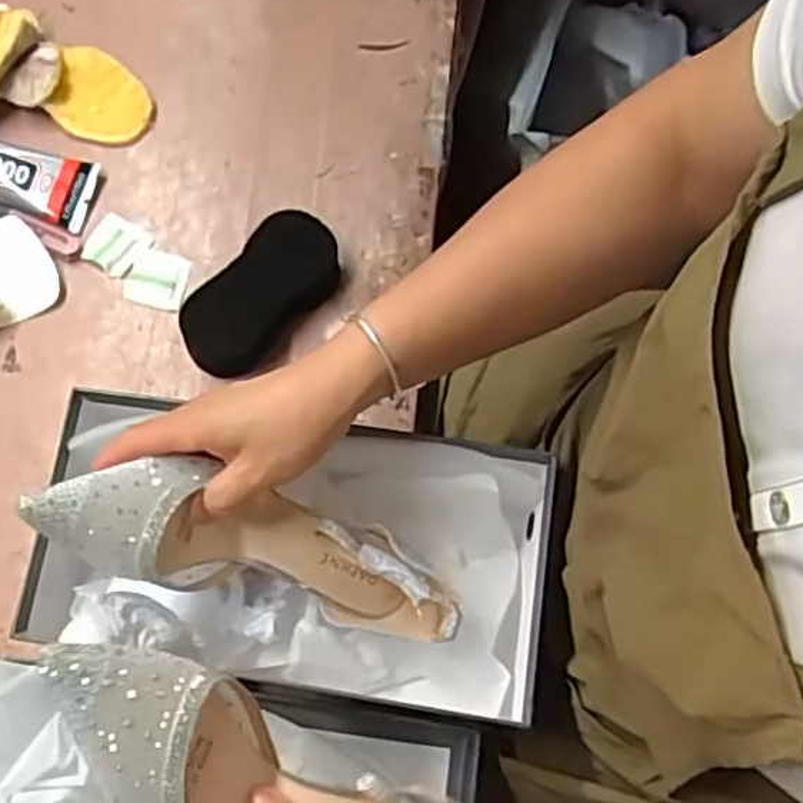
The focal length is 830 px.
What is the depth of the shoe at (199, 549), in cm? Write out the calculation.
Edge pixels: (20, 510), (456, 602)
Physical size across the line of sight: about 24.8 cm
Size in pixels = sqrt((456 - 20)^2 + (602 - 510)^2) = 446 px
Distance = focal length * physical size / size in pixels = 830 * 24.8 / 446 = 46.2 cm
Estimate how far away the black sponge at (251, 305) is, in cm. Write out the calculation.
Edge pixels: (329, 229), (196, 366)
Physical size across the line of sight: about 14.0 cm
Size in pixels = sqrt((329 - 196)^2 + (366 - 229)^2) = 191 px
Distance = focal length * physical size / size in pixels = 830 * 14.0 / 191 = 60.8 cm
